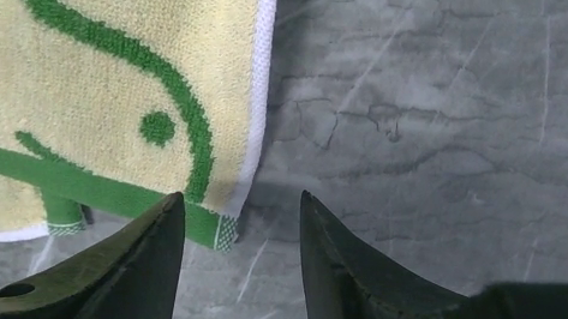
**Determine whether the towel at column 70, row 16 is within 3 centimetres of the end-effector fingertips.**
no

